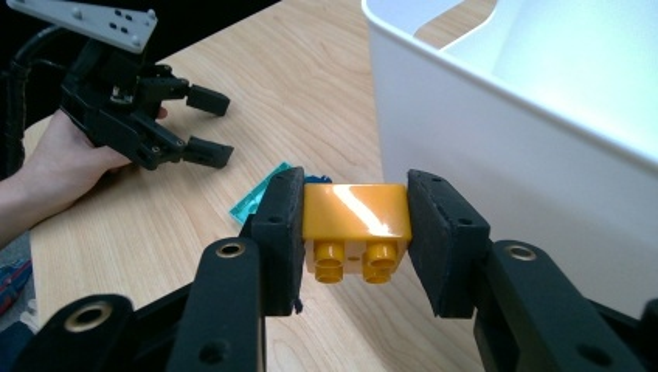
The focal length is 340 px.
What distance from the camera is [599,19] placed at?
222mm

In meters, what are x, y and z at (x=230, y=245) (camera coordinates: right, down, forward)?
(-0.021, 0.013, 0.073)

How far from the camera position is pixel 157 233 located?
0.928 feet

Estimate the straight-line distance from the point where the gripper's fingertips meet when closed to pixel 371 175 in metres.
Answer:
0.171

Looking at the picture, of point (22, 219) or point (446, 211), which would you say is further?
point (22, 219)

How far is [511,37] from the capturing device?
25.4 centimetres

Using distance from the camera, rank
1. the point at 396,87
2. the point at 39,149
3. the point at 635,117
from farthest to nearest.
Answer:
1. the point at 39,149
2. the point at 635,117
3. the point at 396,87

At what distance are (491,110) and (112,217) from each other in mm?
318

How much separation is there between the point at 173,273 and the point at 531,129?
0.252m

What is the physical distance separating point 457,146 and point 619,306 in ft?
0.259

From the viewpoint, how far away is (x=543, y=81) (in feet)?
0.883

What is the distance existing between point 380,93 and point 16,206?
0.318m

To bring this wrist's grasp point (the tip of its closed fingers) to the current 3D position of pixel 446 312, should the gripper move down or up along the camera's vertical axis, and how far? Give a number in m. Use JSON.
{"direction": "down", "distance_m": 0.024}

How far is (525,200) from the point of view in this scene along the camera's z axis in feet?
0.408

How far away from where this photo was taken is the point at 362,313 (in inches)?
8.41

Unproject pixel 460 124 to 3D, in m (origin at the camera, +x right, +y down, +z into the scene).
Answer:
(0.051, -0.024, 0.130)

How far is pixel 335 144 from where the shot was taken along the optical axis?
309 millimetres

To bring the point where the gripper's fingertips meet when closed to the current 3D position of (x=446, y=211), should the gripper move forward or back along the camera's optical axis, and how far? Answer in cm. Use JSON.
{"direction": "back", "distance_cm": 3.3}

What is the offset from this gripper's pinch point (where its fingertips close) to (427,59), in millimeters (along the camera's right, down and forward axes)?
(28, -53, 12)

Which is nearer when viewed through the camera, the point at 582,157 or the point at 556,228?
the point at 582,157

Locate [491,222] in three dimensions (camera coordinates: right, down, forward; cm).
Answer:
(7.3, 1.6, 15.1)

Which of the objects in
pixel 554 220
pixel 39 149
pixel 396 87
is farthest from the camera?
pixel 39 149

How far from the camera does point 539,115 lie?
3.81 inches

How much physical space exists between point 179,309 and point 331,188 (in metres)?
0.054

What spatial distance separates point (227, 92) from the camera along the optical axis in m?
0.393

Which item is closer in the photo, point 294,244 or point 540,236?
point 294,244

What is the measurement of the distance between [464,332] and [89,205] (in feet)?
1.105
